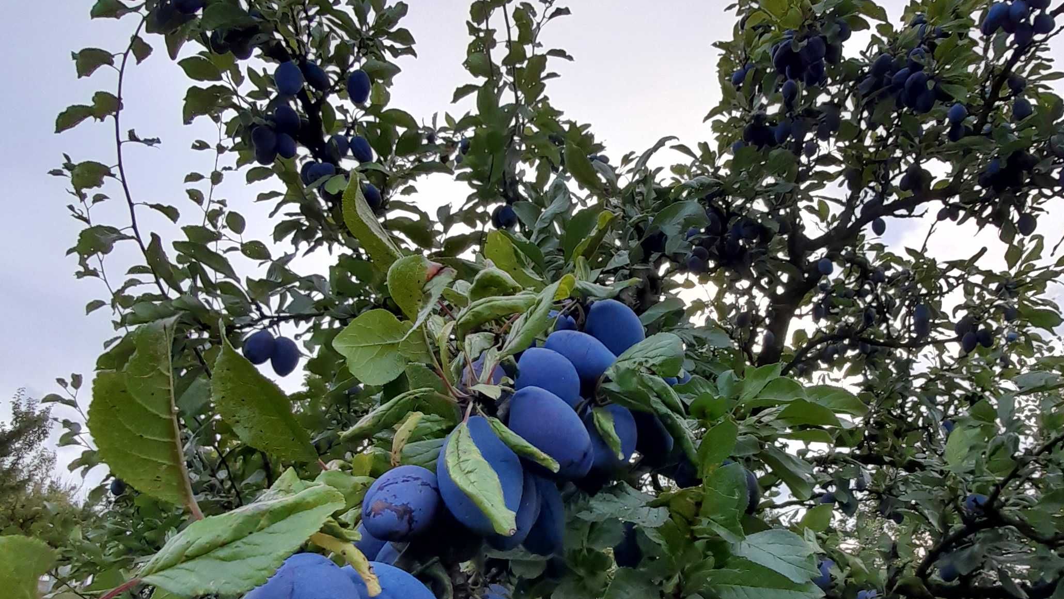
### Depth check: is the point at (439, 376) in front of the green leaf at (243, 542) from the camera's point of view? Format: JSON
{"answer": false}

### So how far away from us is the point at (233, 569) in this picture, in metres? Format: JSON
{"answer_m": 0.200}

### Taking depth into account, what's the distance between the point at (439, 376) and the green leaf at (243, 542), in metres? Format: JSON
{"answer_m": 0.109}

